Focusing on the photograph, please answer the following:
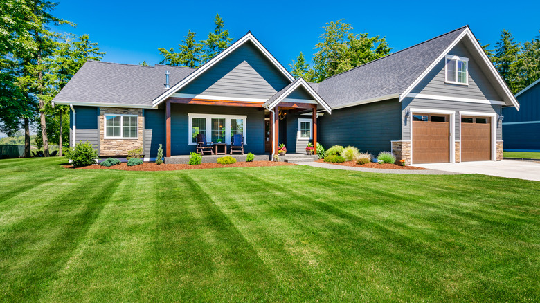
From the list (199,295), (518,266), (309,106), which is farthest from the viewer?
(309,106)

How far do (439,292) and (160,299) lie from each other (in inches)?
99.5

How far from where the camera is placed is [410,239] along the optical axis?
3568 mm

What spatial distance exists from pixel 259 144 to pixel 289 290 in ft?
45.5

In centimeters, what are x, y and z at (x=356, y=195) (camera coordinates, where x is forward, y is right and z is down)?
(607, 200, 102)

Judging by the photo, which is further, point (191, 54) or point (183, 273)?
point (191, 54)

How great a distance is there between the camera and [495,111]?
15.7 m

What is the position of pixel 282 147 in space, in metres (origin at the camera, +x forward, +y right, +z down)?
(14.25, 0.66, -0.21)

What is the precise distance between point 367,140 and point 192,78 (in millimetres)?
10070

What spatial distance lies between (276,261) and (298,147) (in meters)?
15.1

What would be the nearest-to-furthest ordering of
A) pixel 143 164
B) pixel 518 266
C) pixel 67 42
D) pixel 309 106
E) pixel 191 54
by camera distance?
pixel 518 266 < pixel 143 164 < pixel 309 106 < pixel 67 42 < pixel 191 54

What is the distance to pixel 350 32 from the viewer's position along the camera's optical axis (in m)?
36.5

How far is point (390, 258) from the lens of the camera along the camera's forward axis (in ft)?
9.96

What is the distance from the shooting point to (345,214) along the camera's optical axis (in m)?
4.67

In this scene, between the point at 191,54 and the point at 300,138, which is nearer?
the point at 300,138

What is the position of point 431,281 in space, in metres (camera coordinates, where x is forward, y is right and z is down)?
(2.59, 1.59, 1.28)

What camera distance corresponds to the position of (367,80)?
16484mm

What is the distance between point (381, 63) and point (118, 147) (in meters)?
16.7

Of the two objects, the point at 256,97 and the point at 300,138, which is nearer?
the point at 256,97

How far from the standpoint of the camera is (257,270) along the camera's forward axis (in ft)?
9.15

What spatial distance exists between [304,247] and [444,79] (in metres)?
14.8

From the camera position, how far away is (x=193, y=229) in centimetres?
396

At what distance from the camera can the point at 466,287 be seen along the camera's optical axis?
2488 millimetres
